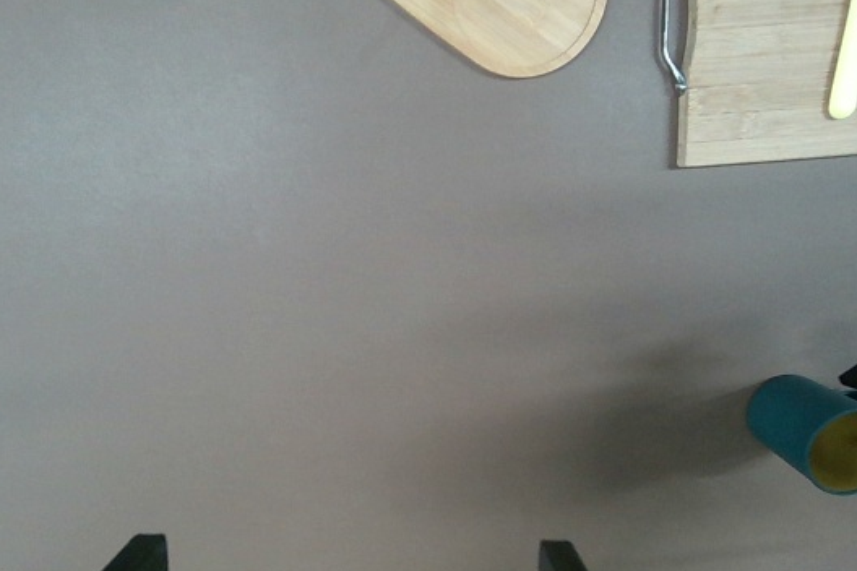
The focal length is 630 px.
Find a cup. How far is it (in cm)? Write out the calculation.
Location: (838, 440)
Opposite edges: (800, 472), (840, 393)
Apparent size = sqrt((840 - 800)^2 + (472 - 393)^2) = 89 px
Actual size: about 8.0 cm
Distance from the camera = focal length * actual size / apparent size = 630 * 8.0 / 89 = 56.6 cm
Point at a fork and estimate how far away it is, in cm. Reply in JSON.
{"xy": [846, 103], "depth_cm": 52.5}
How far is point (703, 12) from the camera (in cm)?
50.9
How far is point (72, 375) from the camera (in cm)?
59.1
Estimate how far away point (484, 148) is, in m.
0.549
